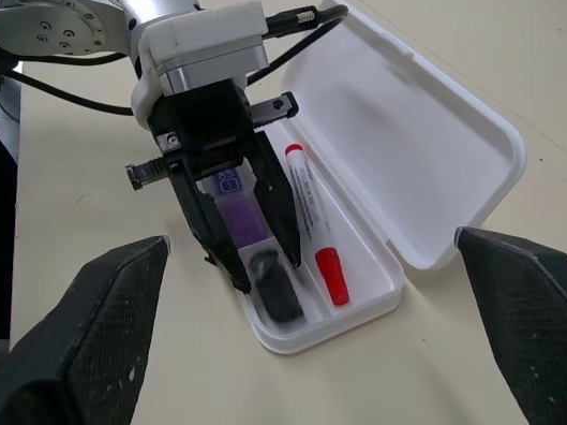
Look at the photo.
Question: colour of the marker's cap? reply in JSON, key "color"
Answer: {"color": "red"}

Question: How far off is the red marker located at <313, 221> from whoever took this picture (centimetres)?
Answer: 26.4 centimeters.

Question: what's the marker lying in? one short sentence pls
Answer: The marker is lying in the open white plastic case.

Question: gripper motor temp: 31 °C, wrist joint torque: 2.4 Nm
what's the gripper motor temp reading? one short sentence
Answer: The gripper motor temperature is 31 °C.

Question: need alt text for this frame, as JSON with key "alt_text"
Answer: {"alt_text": "A black robot gripper reaching into an open white case that holds a red-capped marker, a purple item and a dark item on a beige surface"}

